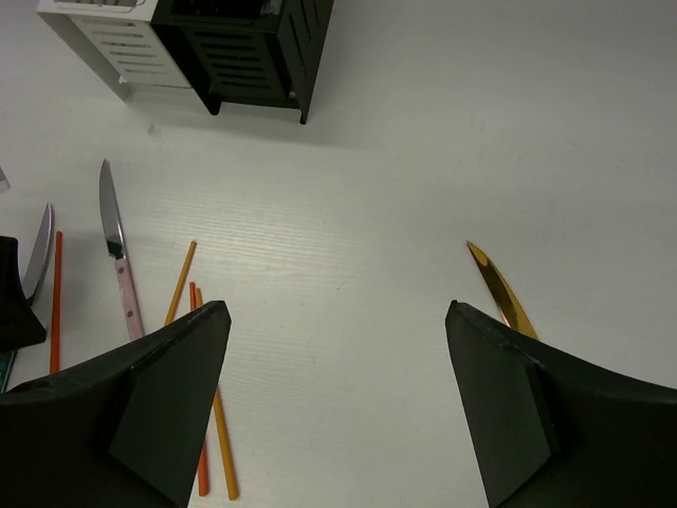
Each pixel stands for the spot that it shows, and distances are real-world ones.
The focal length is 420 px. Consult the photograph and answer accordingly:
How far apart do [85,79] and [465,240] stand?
1.546 feet

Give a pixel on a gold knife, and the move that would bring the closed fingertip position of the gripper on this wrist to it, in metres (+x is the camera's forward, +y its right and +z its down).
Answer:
(497, 289), offset (0.222, 0.145, 0.012)

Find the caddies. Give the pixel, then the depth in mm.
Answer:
(255, 48), 348 mm

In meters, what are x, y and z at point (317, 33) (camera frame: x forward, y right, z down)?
(0.430, -0.017, -0.227)

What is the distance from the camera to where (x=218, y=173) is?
0.43 m

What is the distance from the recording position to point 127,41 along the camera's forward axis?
1.239 ft

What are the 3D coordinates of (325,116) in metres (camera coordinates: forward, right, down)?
(0.438, -0.010, -0.142)

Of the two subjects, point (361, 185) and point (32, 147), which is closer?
point (361, 185)

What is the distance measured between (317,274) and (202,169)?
16.9 cm

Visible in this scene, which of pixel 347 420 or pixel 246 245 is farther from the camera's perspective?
pixel 246 245

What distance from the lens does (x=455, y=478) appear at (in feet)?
1.10

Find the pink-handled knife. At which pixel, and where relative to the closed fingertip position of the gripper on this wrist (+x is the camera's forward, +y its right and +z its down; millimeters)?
(120, 255), offset (270, -217, -17)

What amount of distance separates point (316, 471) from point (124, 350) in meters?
0.30

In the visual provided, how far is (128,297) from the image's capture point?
0.41 meters

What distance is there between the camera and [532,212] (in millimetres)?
387

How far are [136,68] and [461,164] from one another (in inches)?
13.36

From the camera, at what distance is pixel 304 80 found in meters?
0.41

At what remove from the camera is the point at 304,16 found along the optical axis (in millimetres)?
377

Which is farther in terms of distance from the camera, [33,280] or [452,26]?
[452,26]

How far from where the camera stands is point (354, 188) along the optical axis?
41.3cm
